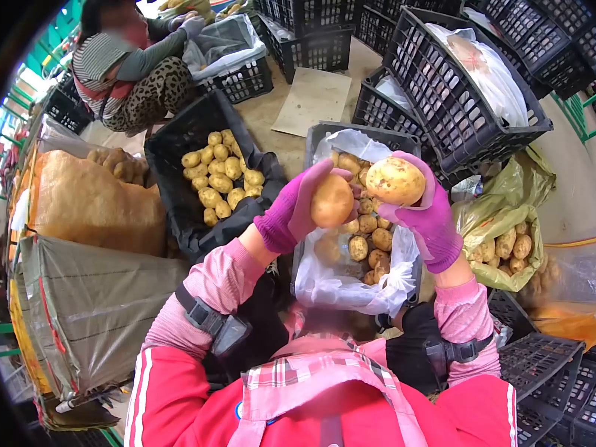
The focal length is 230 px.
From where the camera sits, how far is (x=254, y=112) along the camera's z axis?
0.969m

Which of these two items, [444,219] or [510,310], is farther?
[510,310]

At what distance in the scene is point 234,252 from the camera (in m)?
0.296

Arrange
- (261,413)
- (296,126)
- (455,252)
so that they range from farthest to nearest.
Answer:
(296,126) → (455,252) → (261,413)

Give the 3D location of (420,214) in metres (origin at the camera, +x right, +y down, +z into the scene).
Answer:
(0.142, -0.012, 0.240)

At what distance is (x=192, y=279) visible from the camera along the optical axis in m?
0.292

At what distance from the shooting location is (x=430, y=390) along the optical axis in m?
0.320

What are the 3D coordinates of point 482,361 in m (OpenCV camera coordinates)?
(0.265, 0.199, 0.205)

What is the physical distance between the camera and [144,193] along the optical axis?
676mm

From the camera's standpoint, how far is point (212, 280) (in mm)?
283

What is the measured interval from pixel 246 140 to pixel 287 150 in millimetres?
314

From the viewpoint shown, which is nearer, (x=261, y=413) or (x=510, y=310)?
(x=261, y=413)

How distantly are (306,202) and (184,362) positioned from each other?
0.877 feet

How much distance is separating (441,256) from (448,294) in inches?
2.58

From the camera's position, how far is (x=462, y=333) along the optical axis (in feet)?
0.771

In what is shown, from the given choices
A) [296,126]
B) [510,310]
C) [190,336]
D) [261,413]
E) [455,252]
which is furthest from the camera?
[296,126]

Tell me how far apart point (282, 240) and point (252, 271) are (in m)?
0.060

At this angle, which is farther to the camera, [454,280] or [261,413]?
[454,280]

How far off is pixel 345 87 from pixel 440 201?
0.916 metres

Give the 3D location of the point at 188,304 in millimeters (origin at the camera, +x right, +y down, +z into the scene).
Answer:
(-152, 106, 272)

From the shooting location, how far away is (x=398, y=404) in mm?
180

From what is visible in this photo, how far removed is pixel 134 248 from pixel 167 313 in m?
0.484

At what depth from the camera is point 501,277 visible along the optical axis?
420 millimetres
